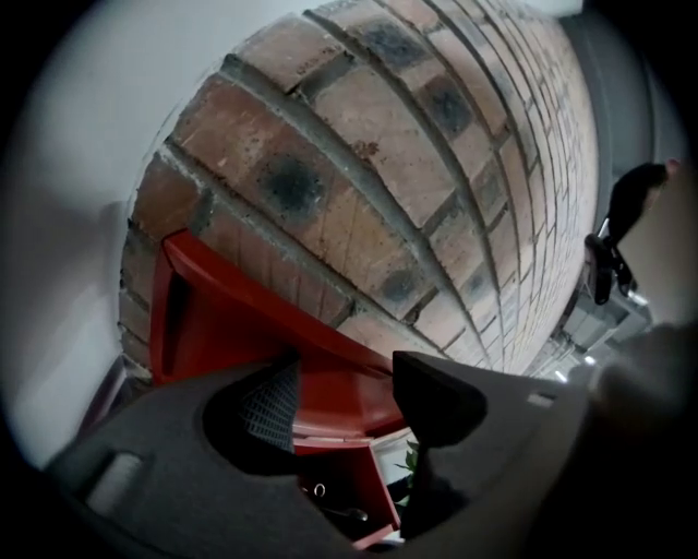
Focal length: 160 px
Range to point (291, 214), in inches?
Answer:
4 inches.
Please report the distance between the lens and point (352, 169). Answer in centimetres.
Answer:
9 centimetres.
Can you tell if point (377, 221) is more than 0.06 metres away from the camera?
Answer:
Yes.
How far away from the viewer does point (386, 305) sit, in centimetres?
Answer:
14 centimetres.
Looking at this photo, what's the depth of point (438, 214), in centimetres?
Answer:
12 centimetres.
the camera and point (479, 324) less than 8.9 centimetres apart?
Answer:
No.
